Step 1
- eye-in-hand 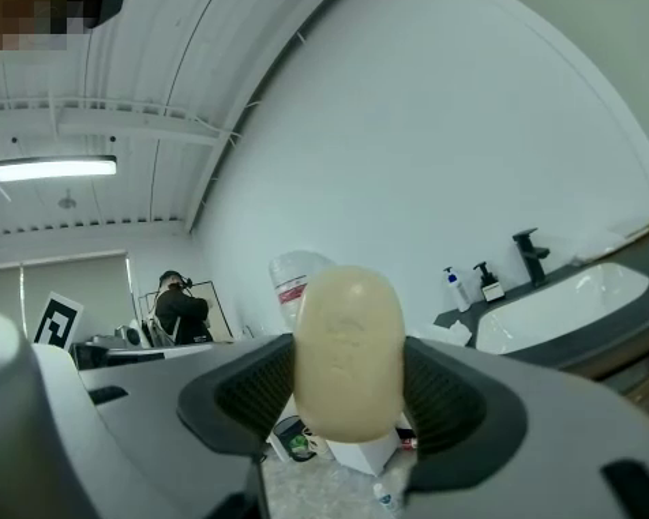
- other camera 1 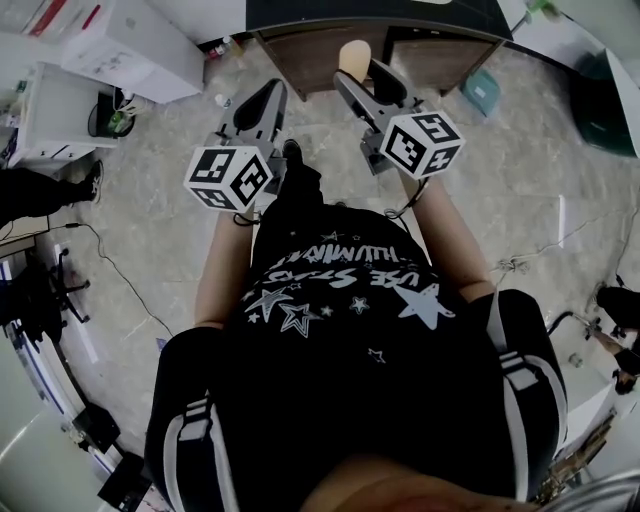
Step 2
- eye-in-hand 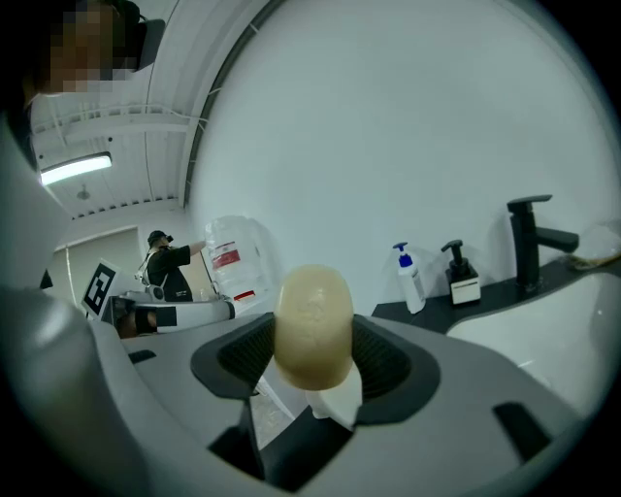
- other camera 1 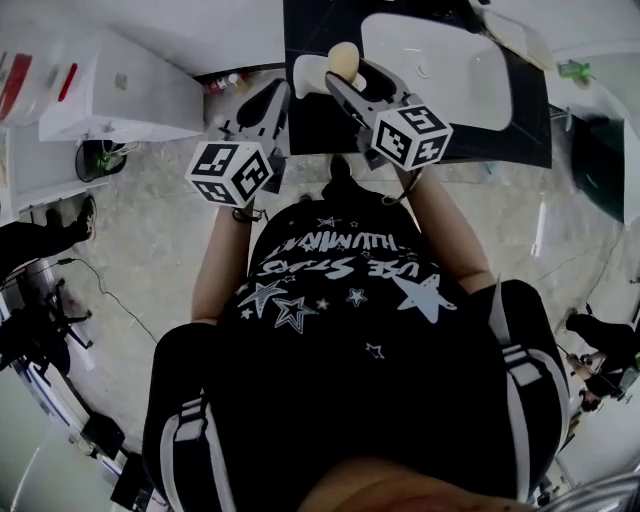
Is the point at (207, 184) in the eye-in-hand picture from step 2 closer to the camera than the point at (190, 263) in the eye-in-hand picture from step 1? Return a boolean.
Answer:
true
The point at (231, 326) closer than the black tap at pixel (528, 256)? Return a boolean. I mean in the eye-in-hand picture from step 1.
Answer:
false
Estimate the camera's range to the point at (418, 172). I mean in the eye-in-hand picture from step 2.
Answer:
282 mm
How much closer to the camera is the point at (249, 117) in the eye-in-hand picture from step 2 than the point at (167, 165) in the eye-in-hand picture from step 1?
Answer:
1272 mm
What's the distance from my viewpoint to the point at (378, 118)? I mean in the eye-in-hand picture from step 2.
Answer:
297 mm
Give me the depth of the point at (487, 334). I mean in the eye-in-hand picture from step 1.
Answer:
463 mm
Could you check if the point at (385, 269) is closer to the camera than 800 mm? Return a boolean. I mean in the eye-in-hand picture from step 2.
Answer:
true
